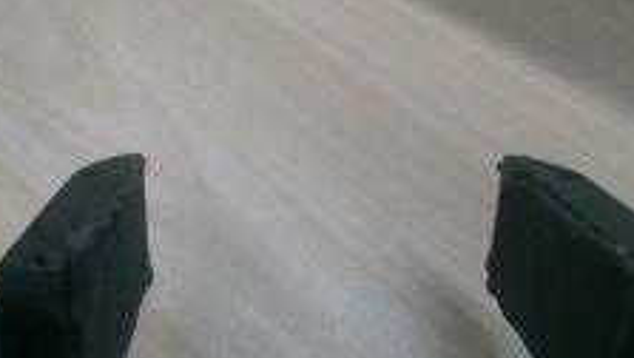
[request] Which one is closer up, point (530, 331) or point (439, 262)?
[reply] Point (530, 331).
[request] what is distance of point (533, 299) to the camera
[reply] 8.9cm.
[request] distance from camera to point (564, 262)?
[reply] 8.2cm.
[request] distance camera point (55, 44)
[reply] 15.1cm.
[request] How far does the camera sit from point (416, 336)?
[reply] 11.5cm.
